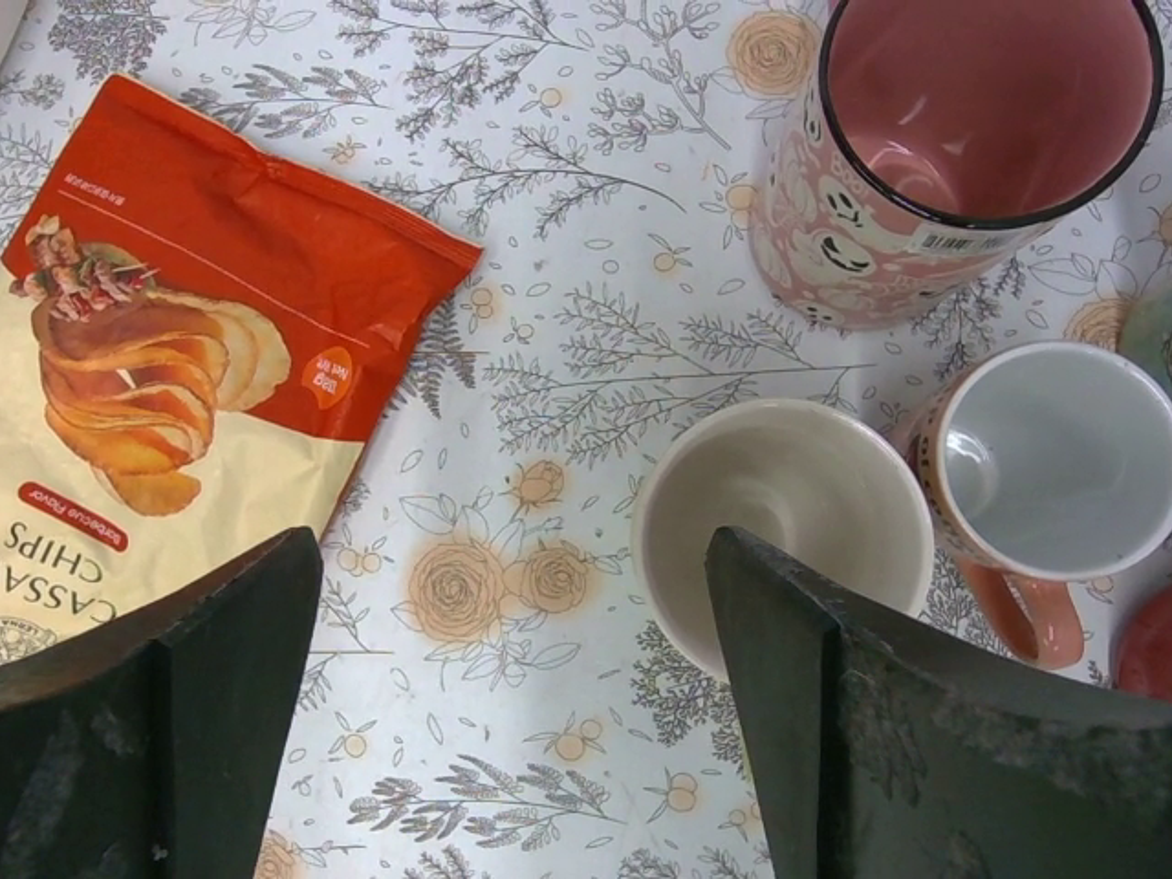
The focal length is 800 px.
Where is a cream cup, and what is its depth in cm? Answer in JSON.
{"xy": [781, 519], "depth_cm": 31.6}
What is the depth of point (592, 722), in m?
0.318
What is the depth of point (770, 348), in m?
0.323
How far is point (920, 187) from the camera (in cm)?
31.5
